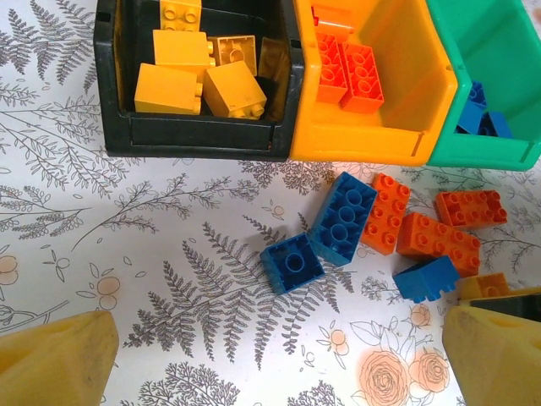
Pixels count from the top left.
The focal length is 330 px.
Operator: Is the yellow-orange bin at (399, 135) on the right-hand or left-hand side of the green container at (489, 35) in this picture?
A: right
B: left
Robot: B: left
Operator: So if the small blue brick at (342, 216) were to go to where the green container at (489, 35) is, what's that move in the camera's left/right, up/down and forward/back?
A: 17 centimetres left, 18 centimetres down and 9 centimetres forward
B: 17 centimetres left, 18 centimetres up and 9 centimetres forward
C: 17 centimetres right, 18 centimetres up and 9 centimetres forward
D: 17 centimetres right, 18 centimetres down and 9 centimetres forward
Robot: C: 17 centimetres right, 18 centimetres up and 9 centimetres forward
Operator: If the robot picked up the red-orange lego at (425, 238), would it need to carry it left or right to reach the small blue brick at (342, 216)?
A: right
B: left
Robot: B: left
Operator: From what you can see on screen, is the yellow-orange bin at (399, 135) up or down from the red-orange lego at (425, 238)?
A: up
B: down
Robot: A: up
